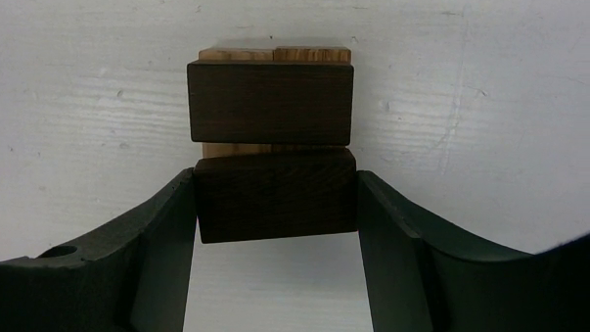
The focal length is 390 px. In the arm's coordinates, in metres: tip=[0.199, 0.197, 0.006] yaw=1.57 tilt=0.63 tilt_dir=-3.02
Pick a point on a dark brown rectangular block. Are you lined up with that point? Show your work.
Dark brown rectangular block: at (275, 192)
Going straight down, the gripper lands at: (281, 172)
Error right in the image ≈ -0.001 m
Error up in the image ≈ -0.004 m
Image right, in the arm's axes = (cos(yaw), sin(yaw)) = (cos(1.57), sin(1.57)) = (0.001, 1.000)
Image up, in the arm's axes = (-sin(yaw), cos(yaw)) = (-1.000, 0.001)
Move = error right × image right + error up × image up = -0.001 × (0.001, 1.000) + (-0.004) × (-1.000, 0.001) = (0.004, -0.001) m
New position = tip + move = (0.199, 0.197) + (0.004, -0.001) = (0.203, 0.196) m
Distance to move = √(0.004² + (-0.001)²) = 0.004 m
Lined up (within 0.02 m)? 0.004 < 0.02, so yes
